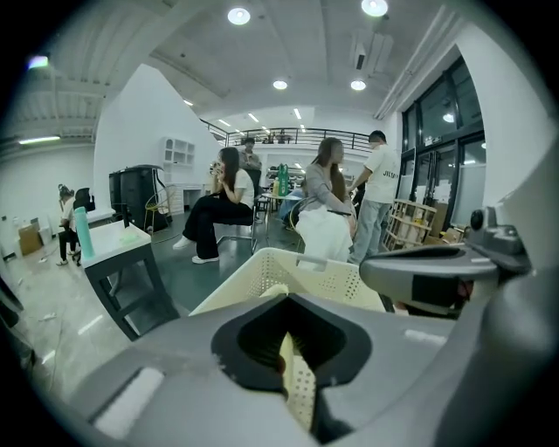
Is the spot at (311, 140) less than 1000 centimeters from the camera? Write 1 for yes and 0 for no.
1
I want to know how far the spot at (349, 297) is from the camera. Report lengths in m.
Approx. 0.274 meters
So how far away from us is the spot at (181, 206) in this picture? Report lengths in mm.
Approx. 2704 millimeters
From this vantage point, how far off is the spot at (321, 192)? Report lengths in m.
Approx. 0.878 meters
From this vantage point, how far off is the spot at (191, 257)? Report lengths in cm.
Approx. 121.4 centimeters
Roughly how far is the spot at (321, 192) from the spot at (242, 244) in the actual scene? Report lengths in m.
Approx. 1.209 meters
